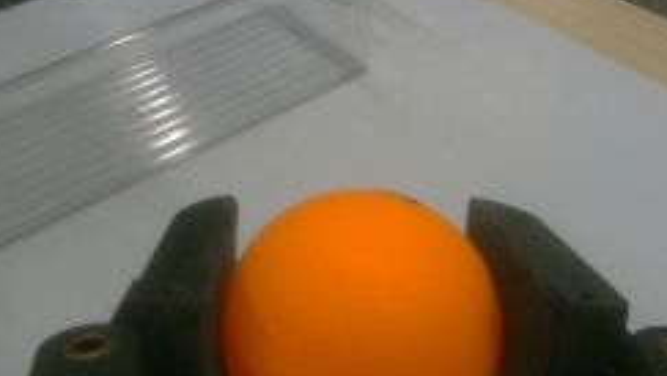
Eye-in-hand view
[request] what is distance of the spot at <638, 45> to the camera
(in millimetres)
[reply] 397 millimetres
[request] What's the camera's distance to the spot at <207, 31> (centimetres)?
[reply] 25.6 centimetres
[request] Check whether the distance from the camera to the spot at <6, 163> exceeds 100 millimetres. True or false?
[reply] True
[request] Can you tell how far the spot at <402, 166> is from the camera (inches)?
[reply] 11.4 inches
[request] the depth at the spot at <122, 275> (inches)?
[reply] 9.5 inches
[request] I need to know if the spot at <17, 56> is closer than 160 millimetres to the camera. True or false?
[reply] False
